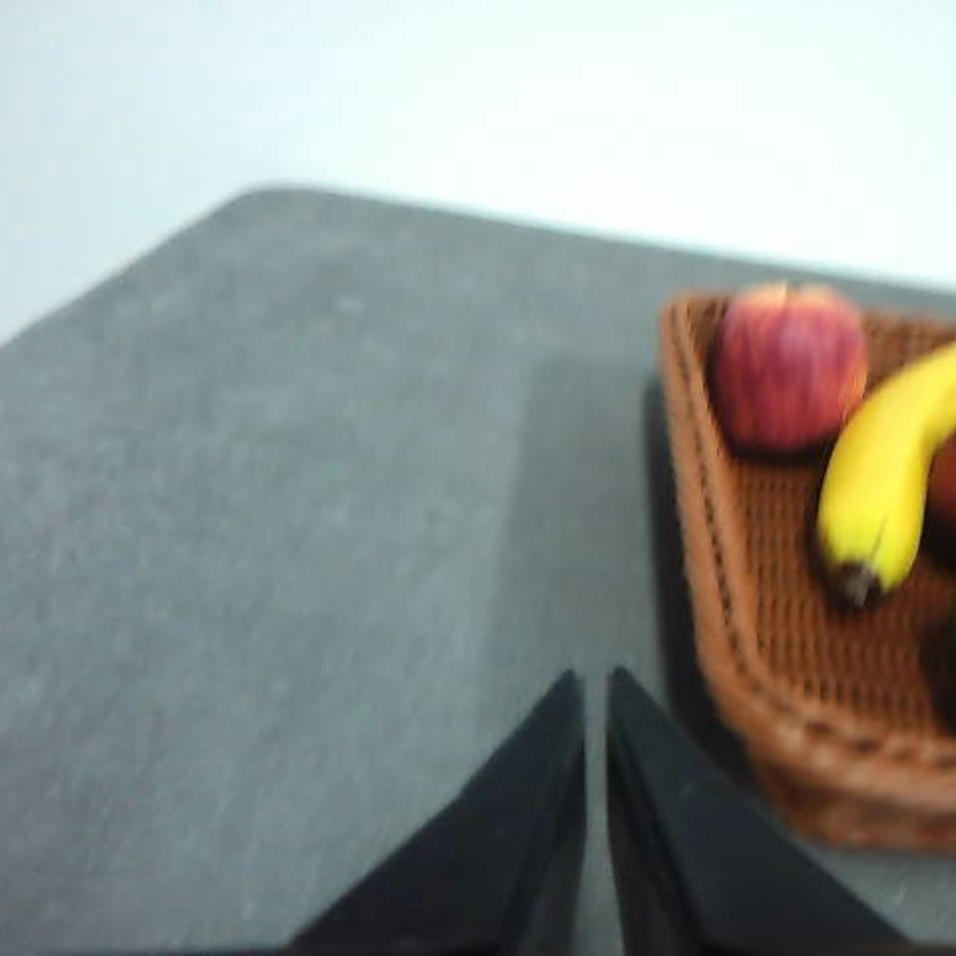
Q1. Could you tell me the width of the red apple at (791,365)? (Unit: cm) Answer in JSON.
A1. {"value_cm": 6.7}

Q2. Which is farther from the spot the photo was taken from, the yellow banana at (915,447) or the woven wicker basket at (741,578)? Answer in JSON.
A2. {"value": "yellow banana"}

